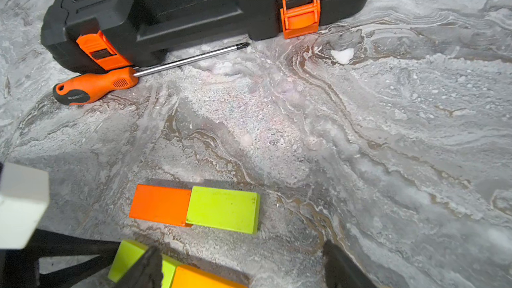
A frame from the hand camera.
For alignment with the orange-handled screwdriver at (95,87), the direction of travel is left.
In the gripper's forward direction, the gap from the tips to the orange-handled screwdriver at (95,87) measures 20.7 cm.
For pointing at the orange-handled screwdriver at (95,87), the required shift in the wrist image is up.
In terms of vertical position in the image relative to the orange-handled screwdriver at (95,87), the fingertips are further down.
